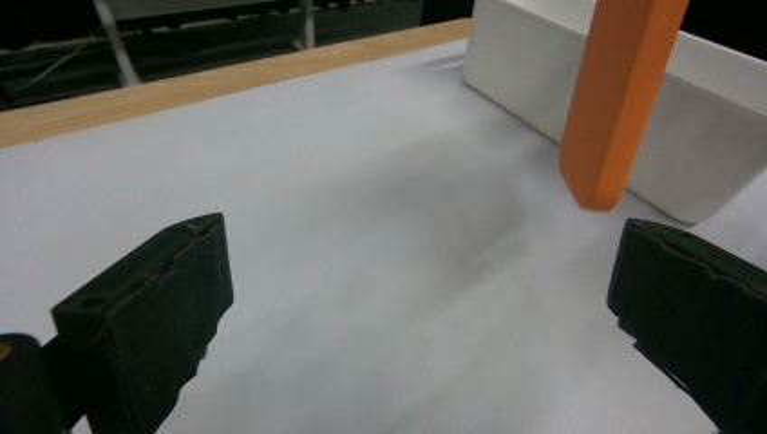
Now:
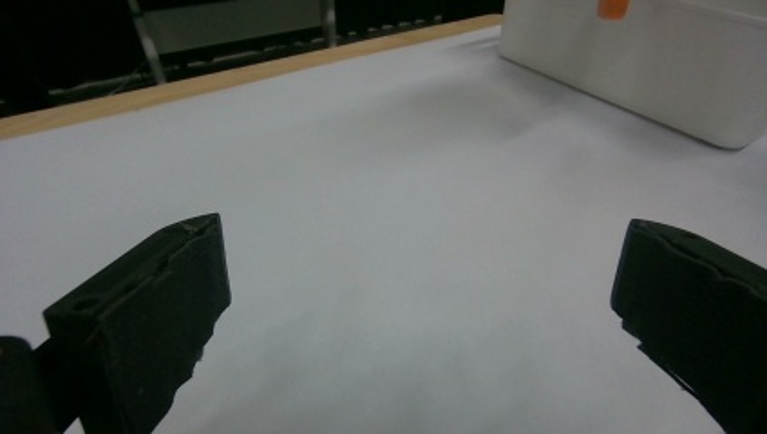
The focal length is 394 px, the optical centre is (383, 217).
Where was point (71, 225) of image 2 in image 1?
out of view
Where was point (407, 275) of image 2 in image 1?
[313, 398]
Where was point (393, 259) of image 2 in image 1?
[300, 374]
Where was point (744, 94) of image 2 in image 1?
[705, 173]
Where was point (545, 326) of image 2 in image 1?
out of view
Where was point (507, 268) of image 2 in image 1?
[427, 389]
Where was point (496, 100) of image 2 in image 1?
[451, 143]
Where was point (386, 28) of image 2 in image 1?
[369, 1]
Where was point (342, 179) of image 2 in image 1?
[261, 253]
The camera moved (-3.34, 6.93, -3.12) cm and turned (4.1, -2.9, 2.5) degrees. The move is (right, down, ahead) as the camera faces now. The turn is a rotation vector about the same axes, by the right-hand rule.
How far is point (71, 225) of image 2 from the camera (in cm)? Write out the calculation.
Same point in image 1: out of view, so can't triangulate
Depth ~ 23.6 cm
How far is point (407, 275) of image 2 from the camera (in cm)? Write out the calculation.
Same point in image 1: (313, 398)
Lens distortion: small
With the camera's turn undone = (313, 398) rotated by (-4.1, 2.9, -2.5) degrees = (340, 434)
Shift in y = 434 - 275 = 159 px
Pixels from centre = 434 - 217 = 217 px
Depth = (focal length * move down - pixels from centre * move ahead) / shift = (394 * 6.93 - 217 * (-3.12)) / 159 = (2730.42 - (-677.04)) / 159 = 3407.46 / 159 = 21.4 cm
